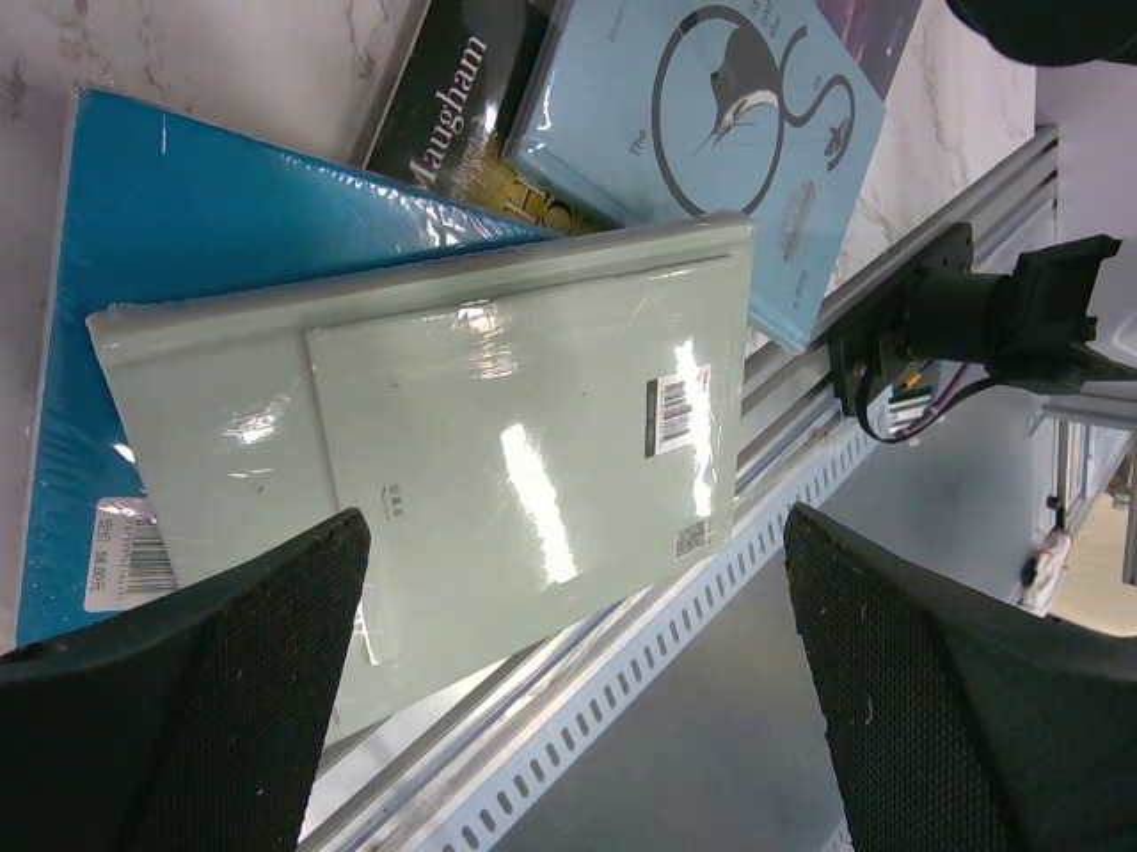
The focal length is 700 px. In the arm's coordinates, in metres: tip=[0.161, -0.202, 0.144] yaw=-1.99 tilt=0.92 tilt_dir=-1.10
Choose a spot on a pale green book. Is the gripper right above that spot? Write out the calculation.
Pale green book: at (480, 446)
Spot straight below the gripper: (405, 449)
Gap right in the image ≈ 0.025 m
Gap up in the image ≈ -0.002 m
Image right, in the arm's axes = (cos(yaw), sin(yaw)) = (cos(-1.99), sin(-1.99)) = (-0.407, -0.913)
Image up, in the arm's axes = (-sin(yaw), cos(yaw)) = (0.913, -0.407)
Move = gap right * image right + gap up * image up = 0.025 * (-0.407, -0.913) + (-0.002) * (0.913, -0.407) = (-0.012, -0.022) m
Goal = tip + move = (0.161, -0.202) + (-0.012, -0.022) = (0.149, -0.224) m
Length of the move = sqrt((-0.012)^2 + (-0.022)^2) = 0.025 m
Lined up (within 0.02 m)? 0.025 >= 0.02, so no
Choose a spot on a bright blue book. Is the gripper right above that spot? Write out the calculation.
Bright blue book: at (214, 212)
Spot straight below the gripper: (405, 449)
Gap right in the image ≈ -0.044 m
Gap up in the image ≈ 0.068 m
Image right, in the arm's axes = (cos(yaw), sin(yaw)) = (cos(-1.99), sin(-1.99)) = (-0.407, -0.913)
Image up, in the arm's axes = (-sin(yaw), cos(yaw)) = (0.913, -0.407)
Move = gap right * image right + gap up * image up = -0.044 * (-0.407, -0.913) + 0.068 * (0.913, -0.407) = (0.080, 0.012) m
Goal = tip + move = (0.161, -0.202) + (0.080, 0.012) = (0.241, -0.190) m
Length of the move = sqrt(0.080^2 + 0.012^2) = 0.081 m
Lined up (within 0.02 m)? 0.081 >= 0.02, so no
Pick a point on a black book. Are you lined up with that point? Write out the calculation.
Black book: at (453, 107)
Spot straight below the gripper: (405, 449)
Gap right in the image ≈ 0.043 m
Gap up in the image ≈ 0.110 m
Image right, in the arm's axes = (cos(yaw), sin(yaw)) = (cos(-1.99), sin(-1.99)) = (-0.407, -0.913)
Image up, in the arm's axes = (-sin(yaw), cos(yaw)) = (0.913, -0.407)
Move = gap right * image right + gap up * image up = 0.043 * (-0.407, -0.913) + 0.110 * (0.913, -0.407) = (0.083, -0.084) m
Goal = tip + move = (0.161, -0.202) + (0.083, -0.084) = (0.244, -0.286) m
Length of the move = sqrt(0.083^2 + (-0.084)^2) = 0.118 m
Lined up (within 0.02 m)? 0.118 >= 0.02, so no
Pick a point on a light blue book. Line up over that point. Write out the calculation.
Light blue book: at (729, 125)
Spot straight below the gripper: (405, 449)
Gap right in the image ≈ 0.176 m
Gap up in the image ≈ 0.119 m
Image right, in the arm's axes = (cos(yaw), sin(yaw)) = (cos(-1.99), sin(-1.99)) = (-0.407, -0.913)
Image up, in the arm's axes = (-sin(yaw), cos(yaw)) = (0.913, -0.407)
Move = gap right * image right + gap up * image up = 0.176 * (-0.407, -0.913) + 0.119 * (0.913, -0.407) = (0.037, -0.209) m
Goal = tip + move = (0.161, -0.202) + (0.037, -0.209) = (0.198, -0.411) m
Length of the move = sqrt(0.037^2 + (-0.209)^2) = 0.212 m
Lined up already (within 0.02 m)? 0.212 >= 0.02, so no
